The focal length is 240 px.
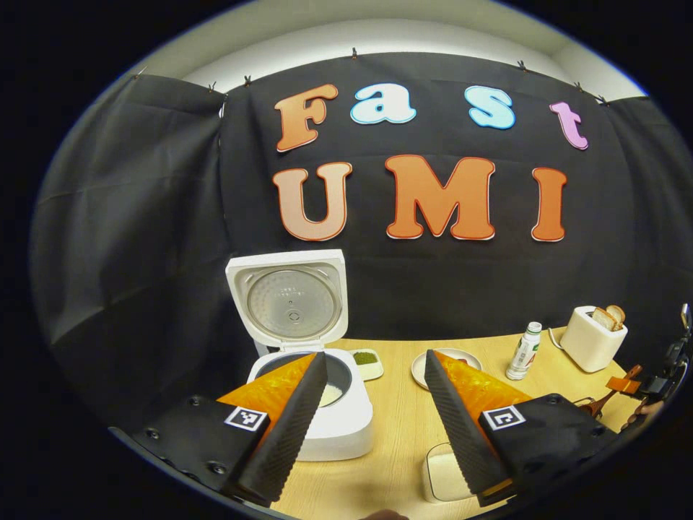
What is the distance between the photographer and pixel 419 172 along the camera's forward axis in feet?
2.157

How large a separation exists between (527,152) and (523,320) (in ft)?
2.201

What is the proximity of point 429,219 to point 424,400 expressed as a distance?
598mm

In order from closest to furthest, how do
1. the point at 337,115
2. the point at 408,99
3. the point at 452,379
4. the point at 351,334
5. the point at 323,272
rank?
the point at 452,379 → the point at 323,272 → the point at 408,99 → the point at 337,115 → the point at 351,334

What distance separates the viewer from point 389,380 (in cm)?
54.3

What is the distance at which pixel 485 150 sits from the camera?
0.560 metres

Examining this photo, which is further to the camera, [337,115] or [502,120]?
[337,115]

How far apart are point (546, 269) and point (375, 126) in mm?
808

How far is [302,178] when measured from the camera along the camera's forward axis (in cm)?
81.5

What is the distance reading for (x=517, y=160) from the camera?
1.717 feet

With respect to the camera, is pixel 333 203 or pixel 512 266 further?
pixel 333 203

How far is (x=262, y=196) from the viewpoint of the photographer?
91.7 cm

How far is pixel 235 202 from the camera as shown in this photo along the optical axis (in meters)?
0.943

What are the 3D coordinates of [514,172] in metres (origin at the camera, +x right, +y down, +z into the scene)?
(0.521, -0.324, 0.539)

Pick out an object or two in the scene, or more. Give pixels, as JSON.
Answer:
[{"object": "pale wooden table", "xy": [398, 441]}, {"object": "rice cooker", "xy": [341, 425]}]

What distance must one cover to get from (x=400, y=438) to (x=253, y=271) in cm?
49.7

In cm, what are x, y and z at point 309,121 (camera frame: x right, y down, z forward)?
(-16.2, -60.9, 74.5)

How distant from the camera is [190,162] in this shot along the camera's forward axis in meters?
0.706
